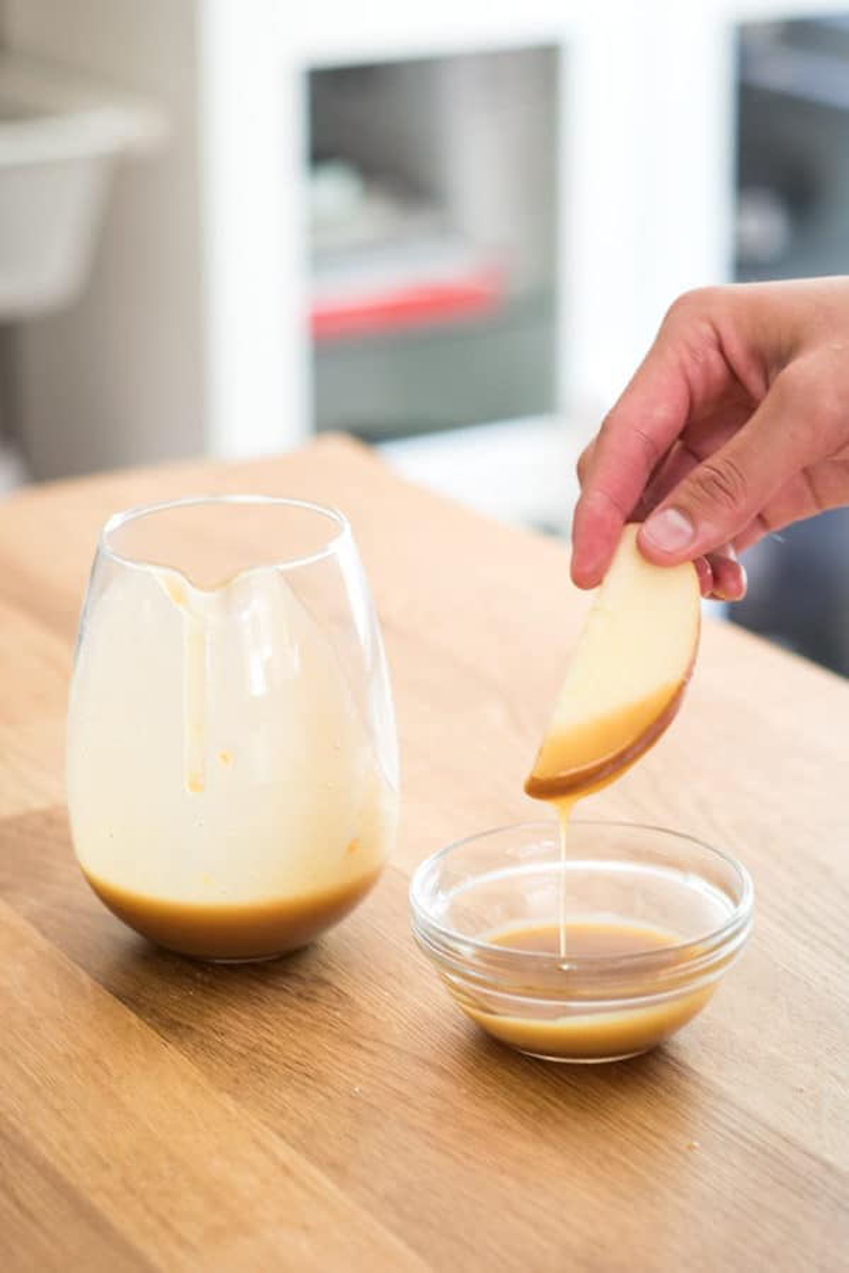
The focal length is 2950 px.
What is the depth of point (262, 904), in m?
0.81
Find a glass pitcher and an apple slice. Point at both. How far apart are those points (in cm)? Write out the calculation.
Glass pitcher: at (229, 724), depth ≈ 79.8 cm
Apple slice: at (621, 673), depth ≈ 80.8 cm
Gap in the image plane ≈ 10.7 cm
Depth gap = 80.8 - 79.8 = 1.0 cm
Total distance = √(gap in the image plane² + depth gap²) = √(10.7² + 1.0²) = 10.7 cm
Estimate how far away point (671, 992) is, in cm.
76.6
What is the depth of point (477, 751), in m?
0.97
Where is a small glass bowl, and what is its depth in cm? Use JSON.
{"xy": [583, 897], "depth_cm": 84.6}
